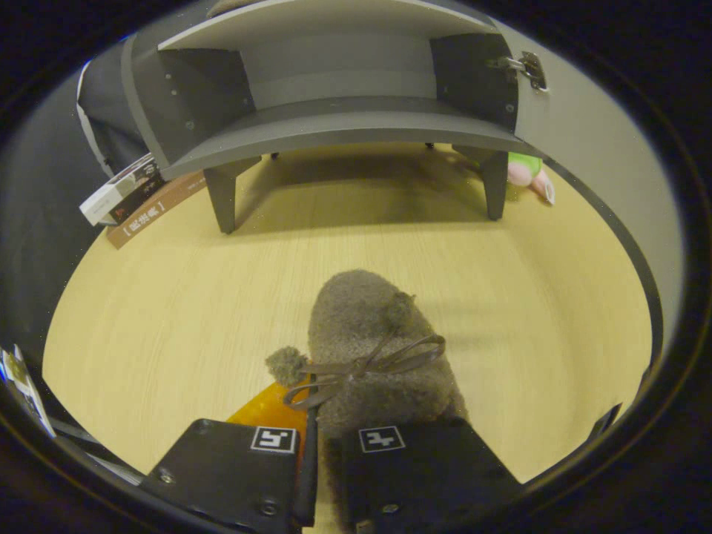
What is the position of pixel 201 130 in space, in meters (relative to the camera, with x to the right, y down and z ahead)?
(-0.075, -0.082, 0.086)

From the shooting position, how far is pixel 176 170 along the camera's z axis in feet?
0.239

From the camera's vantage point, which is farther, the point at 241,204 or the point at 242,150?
the point at 241,204

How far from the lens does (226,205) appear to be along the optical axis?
0.117m

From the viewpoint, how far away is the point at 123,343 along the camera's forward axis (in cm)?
7.6

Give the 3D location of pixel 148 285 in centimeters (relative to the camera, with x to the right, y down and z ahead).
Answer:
(-11.7, 1.1, 10.1)

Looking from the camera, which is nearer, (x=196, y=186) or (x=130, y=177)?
(x=130, y=177)

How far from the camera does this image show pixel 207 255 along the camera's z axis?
0.377 feet

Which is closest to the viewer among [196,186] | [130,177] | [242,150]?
[242,150]

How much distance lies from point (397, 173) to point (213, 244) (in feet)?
0.447

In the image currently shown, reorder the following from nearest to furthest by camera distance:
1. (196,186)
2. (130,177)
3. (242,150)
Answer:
(242,150) → (130,177) → (196,186)

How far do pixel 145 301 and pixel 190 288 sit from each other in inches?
1.29

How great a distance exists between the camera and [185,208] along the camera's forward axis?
0.147 meters

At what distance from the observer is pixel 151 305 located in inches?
3.65

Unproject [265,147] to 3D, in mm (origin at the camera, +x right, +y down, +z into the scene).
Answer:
(-31, -51, 74)

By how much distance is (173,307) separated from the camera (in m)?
0.093

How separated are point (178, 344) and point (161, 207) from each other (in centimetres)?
13.3

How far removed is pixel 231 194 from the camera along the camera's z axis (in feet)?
0.388

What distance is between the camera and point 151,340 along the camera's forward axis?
80 millimetres

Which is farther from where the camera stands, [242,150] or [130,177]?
[130,177]

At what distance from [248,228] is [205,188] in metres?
0.087

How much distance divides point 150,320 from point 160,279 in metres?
0.030

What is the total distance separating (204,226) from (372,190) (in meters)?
0.111
